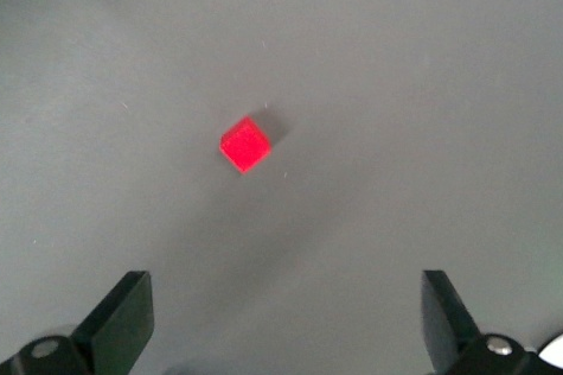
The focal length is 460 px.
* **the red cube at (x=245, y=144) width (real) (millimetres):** 43
